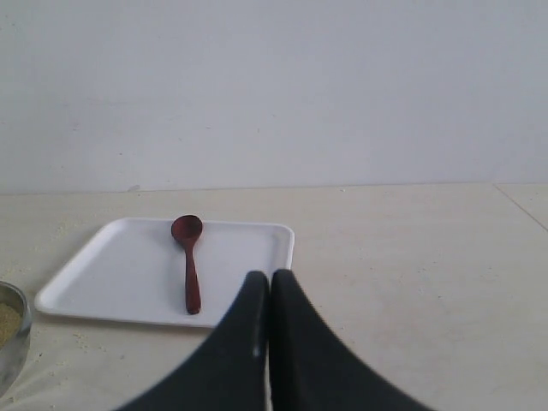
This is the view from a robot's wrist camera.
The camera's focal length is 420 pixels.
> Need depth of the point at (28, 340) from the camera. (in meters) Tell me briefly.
The point at (28, 340) is at a depth of 0.35 meters.
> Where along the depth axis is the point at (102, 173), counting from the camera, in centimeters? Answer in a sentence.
In camera coordinates, the point at (102, 173) has a depth of 69 centimeters.
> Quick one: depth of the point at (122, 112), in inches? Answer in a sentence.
From where the picture was taken, the point at (122, 112) is about 25 inches away.
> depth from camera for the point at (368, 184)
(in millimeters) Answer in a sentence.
The range from the camera to the point at (368, 184) is 706 millimeters.
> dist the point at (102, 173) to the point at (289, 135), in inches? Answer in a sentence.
The direct distance between the point at (102, 173) and the point at (289, 135) works out to 12 inches.
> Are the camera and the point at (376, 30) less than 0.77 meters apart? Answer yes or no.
yes
